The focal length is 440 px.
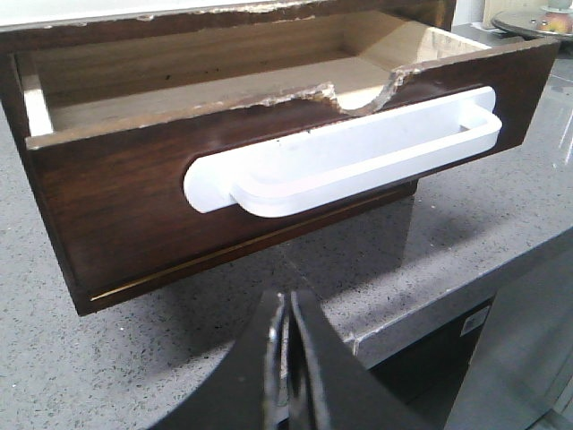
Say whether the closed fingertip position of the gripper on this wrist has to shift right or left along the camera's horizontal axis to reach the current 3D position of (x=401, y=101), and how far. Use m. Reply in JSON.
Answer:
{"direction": "right", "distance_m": 0.066}

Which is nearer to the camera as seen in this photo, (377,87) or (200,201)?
(200,201)

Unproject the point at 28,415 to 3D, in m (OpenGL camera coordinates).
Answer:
(-0.165, -0.139, -0.284)

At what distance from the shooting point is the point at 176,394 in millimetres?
296

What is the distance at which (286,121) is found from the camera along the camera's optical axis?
0.220 metres

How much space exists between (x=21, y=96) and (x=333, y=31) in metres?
0.332

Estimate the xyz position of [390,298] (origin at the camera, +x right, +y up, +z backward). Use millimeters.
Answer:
(86, -84, -365)

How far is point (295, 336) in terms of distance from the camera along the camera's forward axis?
9.5 cm

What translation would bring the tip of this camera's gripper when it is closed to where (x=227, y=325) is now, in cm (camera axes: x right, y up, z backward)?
(-4.5, -6.6, -22.5)

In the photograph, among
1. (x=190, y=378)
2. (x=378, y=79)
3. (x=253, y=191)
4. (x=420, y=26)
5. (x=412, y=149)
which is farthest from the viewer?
(x=378, y=79)

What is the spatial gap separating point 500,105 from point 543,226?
0.202 meters

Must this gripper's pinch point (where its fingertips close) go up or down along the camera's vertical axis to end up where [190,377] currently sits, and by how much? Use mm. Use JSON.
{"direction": "down", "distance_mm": 91}

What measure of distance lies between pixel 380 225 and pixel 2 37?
1.119 feet

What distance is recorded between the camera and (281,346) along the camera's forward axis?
0.090m

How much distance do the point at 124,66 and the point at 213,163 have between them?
24.7 centimetres

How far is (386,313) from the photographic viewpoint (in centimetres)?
35.2

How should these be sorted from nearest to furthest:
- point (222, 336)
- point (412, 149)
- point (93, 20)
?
point (412, 149) → point (93, 20) → point (222, 336)

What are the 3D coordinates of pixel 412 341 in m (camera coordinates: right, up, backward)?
(0.104, -0.120, -0.370)

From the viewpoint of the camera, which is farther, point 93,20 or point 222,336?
point 222,336

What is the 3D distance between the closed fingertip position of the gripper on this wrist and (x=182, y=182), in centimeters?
11.1

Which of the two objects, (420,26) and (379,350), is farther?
(420,26)

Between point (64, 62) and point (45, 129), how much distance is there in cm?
19.3

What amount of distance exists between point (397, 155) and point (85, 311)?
0.271 metres

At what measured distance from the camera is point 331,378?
7.5cm

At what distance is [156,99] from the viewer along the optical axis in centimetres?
37.6

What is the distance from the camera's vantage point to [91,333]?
33.6 cm

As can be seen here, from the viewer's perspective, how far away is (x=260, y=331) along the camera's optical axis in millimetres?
89
